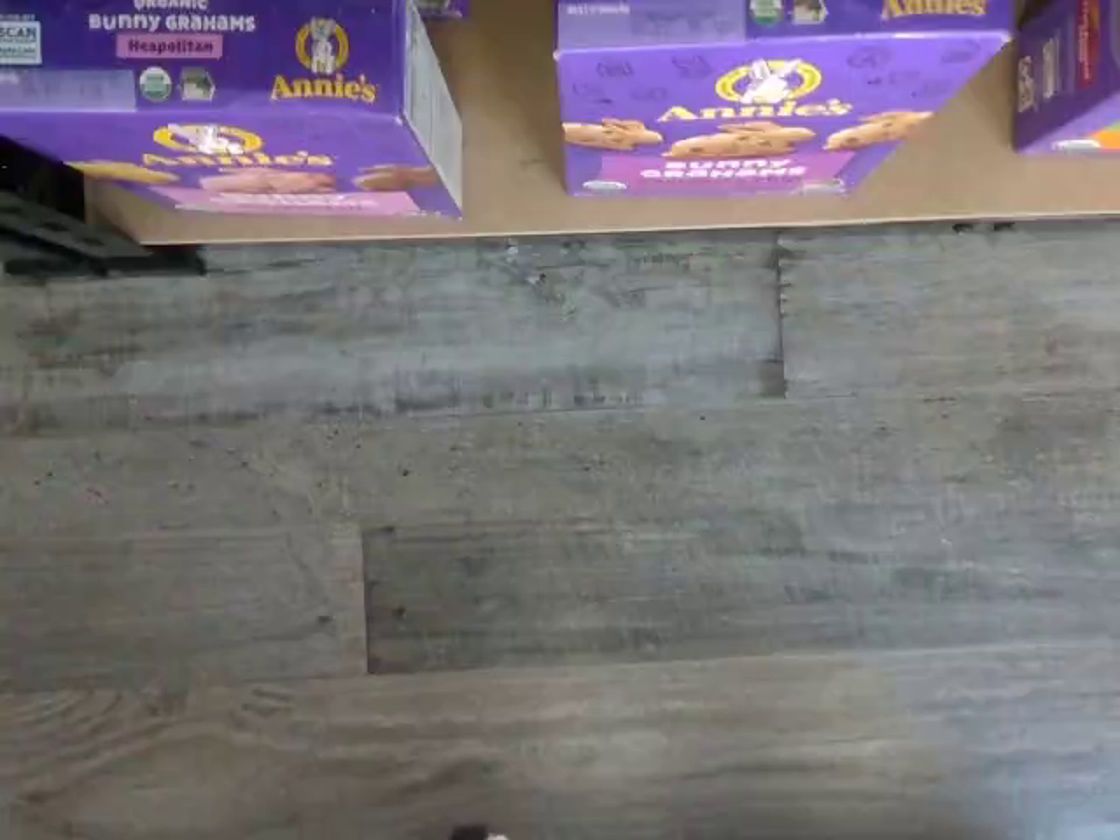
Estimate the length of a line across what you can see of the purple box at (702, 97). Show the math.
Physical span ≈ 13.6 cm
Edges: (560, 97), (949, 97)
Apparent span = 949 - 560 = 389 px
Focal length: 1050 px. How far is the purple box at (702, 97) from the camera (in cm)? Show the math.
Distance = focal length · physical span / apparent span = 1050 · 13.6 / 389 = 36.7 cm
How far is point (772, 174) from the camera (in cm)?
46.9
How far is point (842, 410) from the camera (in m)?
0.588
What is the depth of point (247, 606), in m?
0.591
